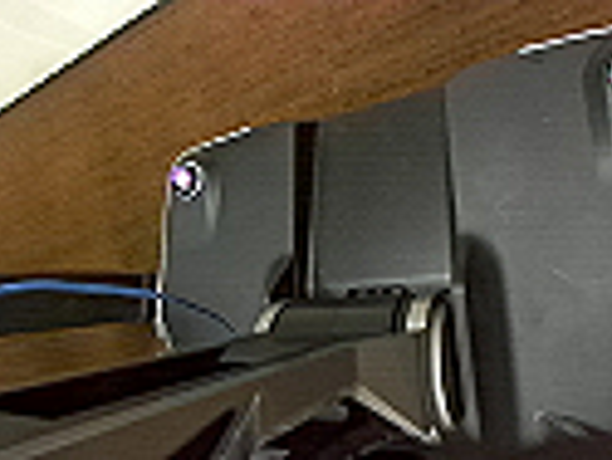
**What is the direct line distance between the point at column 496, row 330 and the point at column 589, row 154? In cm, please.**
They're about 17.9 cm apart.

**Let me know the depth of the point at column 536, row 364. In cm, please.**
It's roughly 36.7 cm from the lens.

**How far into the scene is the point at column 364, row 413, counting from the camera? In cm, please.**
Roughly 29.5 cm.

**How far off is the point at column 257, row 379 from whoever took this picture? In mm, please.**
The depth is 197 mm.

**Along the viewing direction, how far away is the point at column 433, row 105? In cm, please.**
Depth: 51.6 cm.

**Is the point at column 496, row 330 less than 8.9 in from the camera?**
No.

